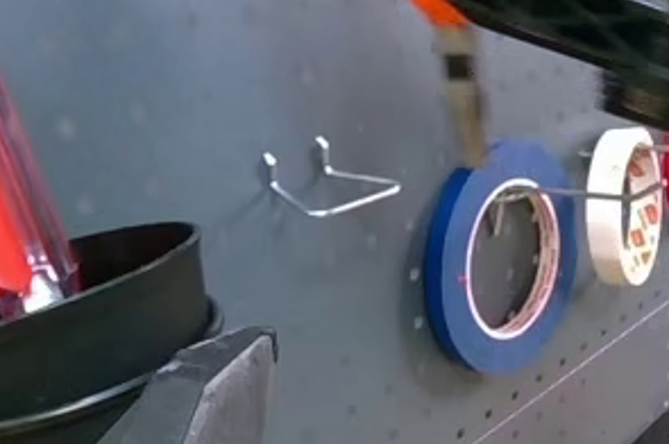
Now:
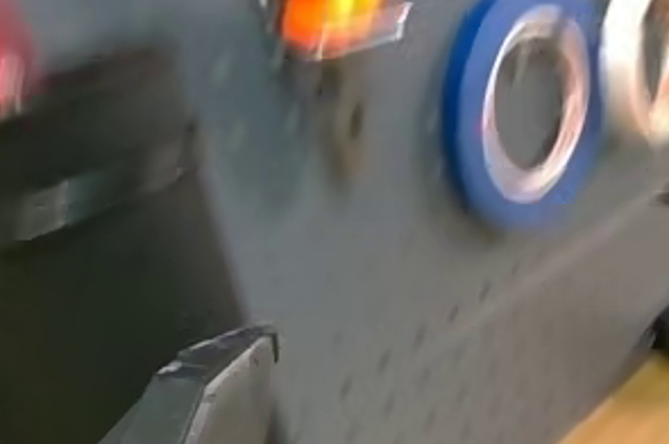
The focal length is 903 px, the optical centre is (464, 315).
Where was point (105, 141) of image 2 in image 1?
[142, 337]
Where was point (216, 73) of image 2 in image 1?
[221, 236]
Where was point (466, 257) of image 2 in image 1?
[444, 400]
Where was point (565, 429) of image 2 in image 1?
out of view
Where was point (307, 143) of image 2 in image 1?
[300, 298]
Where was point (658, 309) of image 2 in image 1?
out of view
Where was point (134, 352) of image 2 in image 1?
out of view
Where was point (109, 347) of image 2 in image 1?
out of view
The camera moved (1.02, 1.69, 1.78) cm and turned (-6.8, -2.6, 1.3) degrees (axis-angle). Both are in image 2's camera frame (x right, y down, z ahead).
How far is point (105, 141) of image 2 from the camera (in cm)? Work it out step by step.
Same point in image 1: (142, 337)
Lens distortion: small
Corrected for the turn = (142, 337) rotated by (6.8, 2.6, -1.3) degrees = (186, 237)
Disparity in y = 237 - 141 = 96 px
Pixels from centre = 237 - 315 = -78 px
Depth = (focal length × move down - pixels from centre × move ahead) / disparity = (903 × 1.69 - (-78) × 1.78) / 96 = (1526.07 - (-138.84)) / 96 = 1664.91 / 96 = 17.3 cm
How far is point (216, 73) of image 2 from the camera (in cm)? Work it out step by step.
Same point in image 1: (221, 236)
Lens distortion: small
Corrected for the turn = (221, 236) rotated by (6.8, 2.6, -1.3) degrees = (258, 133)
Disparity in y = 133 - 73 = 60 px
Pixels from centre = 133 - 315 = -182 px
Depth = (focal length × move down - pixels from centre × move ahead) / disparity = (903 × 1.69 - (-182) × 1.78) / 60 = (1526.07 - (-323.96)) / 60 = 1850.03 / 60 = 30.8 cm
